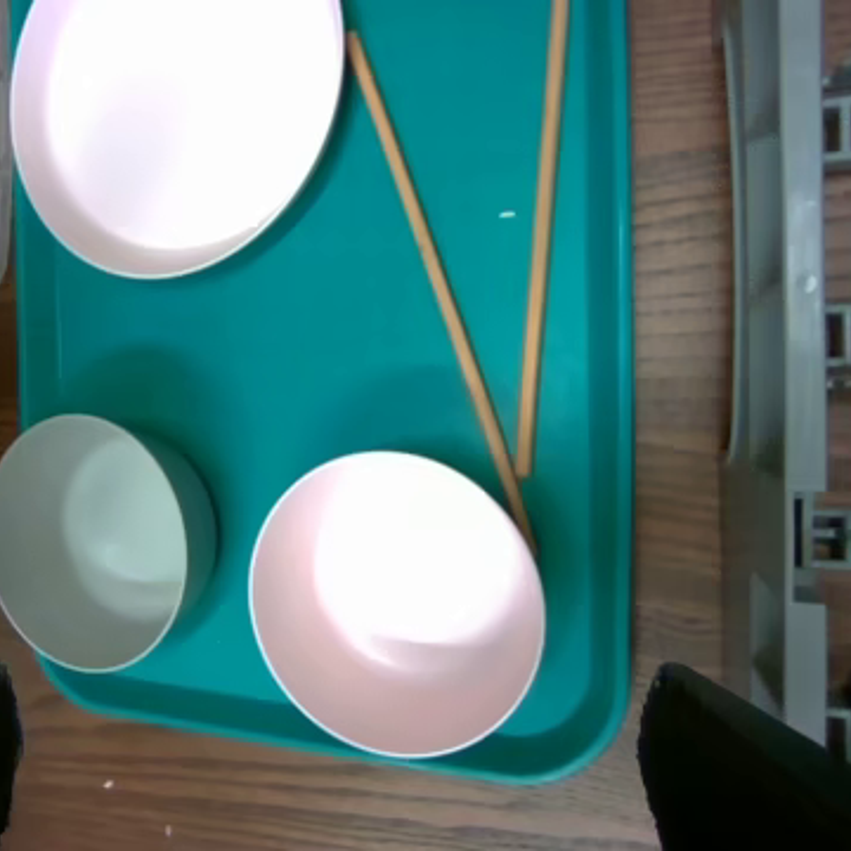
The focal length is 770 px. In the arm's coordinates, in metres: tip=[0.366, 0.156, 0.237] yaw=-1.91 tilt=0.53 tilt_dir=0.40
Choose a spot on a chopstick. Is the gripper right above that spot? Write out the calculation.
Chopstick: pixel (358, 48)
Where the gripper would land: (541, 482)
Offset right in the picture ~ -0.081 m
Offset up in the picture ~ 0.189 m
Picture right, in the arm's axes = (cos(yaw), sin(yaw)) = (cos(-1.91), sin(-1.91)) = (-0.333, -0.943)
Picture up, in the arm's axes = (-sin(yaw), cos(yaw)) = (0.943, -0.333)
Move = offset right * picture right + offset up * picture up = -0.081 * (-0.333, -0.943) + 0.189 * (0.943, -0.333) = (0.205, 0.013) m
New position = tip + move = (0.366, 0.156) + (0.205, 0.013) = (0.571, 0.169) m
Length of the move = sqrt(0.205**2 + 0.013**2) = 0.205 m
Lined up (within 0.02 m)? 0.205 >= 0.02, so no
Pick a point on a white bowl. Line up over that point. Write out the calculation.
White bowl: pixel (100, 533)
Where the gripper would land: (541, 482)
Offset right in the picture ~ -0.225 m
Offset up in the picture ~ -0.038 m
Picture right, in the arm's axes = (cos(yaw), sin(yaw)) = (cos(-1.91), sin(-1.91)) = (-0.333, -0.943)
Picture up, in the arm's axes = (-sin(yaw), cos(yaw)) = (0.943, -0.333)
Move = offset right * picture right + offset up * picture up = -0.225 * (-0.333, -0.943) + (-0.038) * (0.943, -0.333) = (0.039, 0.225) m
New position = tip + move = (0.366, 0.156) + (0.039, 0.225) = (0.405, 0.381) m
Length of the move = sqrt(0.039**2 + 0.225**2) = 0.228 m
Lined up already (within 0.02 m)? 0.228 >= 0.02, so no
